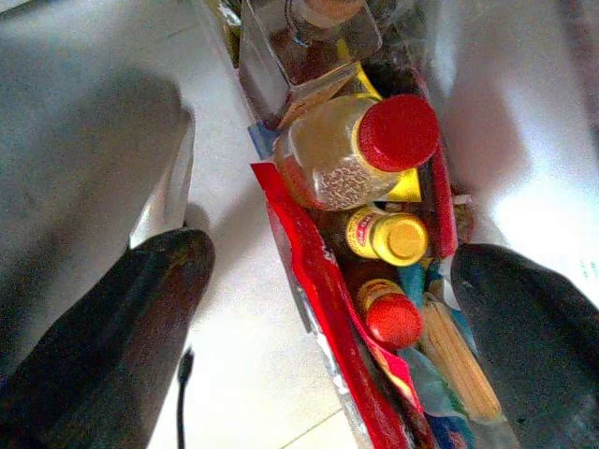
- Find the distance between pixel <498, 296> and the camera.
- 3.2 inches
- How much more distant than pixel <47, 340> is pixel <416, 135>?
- 4.7 inches
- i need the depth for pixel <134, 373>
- 2.5 inches
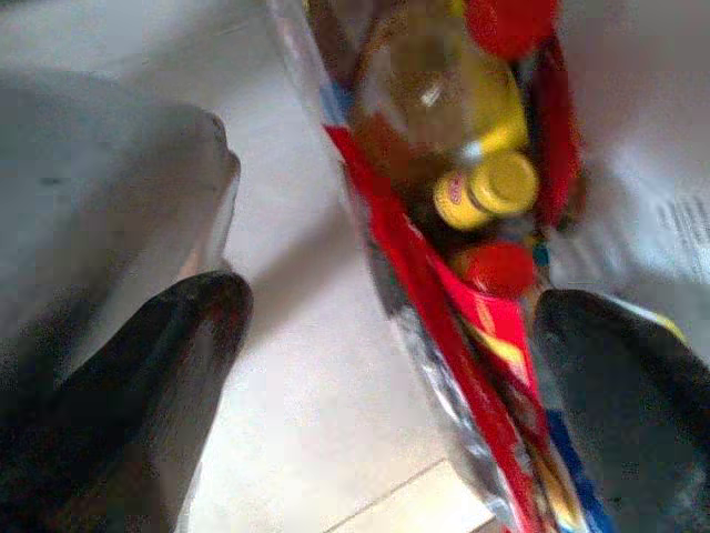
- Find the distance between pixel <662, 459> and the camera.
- 2.5 inches
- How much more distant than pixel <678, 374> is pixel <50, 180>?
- 1.2 inches
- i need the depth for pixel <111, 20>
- 18.8 inches
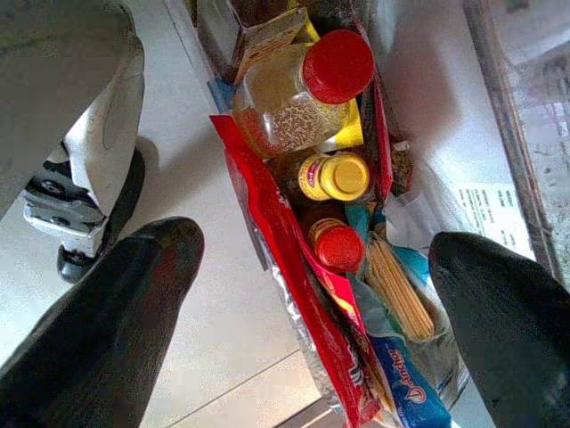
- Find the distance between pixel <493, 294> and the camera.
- 2.9 inches
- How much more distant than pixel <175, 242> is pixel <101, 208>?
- 9.3 inches
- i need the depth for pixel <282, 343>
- 27.2 inches
